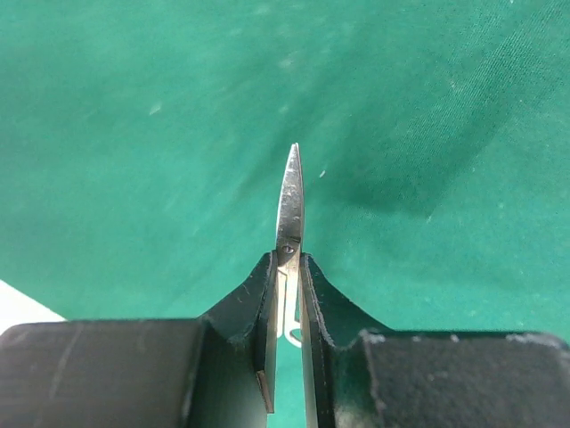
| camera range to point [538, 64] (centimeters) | 11 |
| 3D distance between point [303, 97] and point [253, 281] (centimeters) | 8 |
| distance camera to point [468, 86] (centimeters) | 12 |
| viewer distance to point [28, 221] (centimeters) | 23 |
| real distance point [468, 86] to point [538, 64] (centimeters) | 2 |
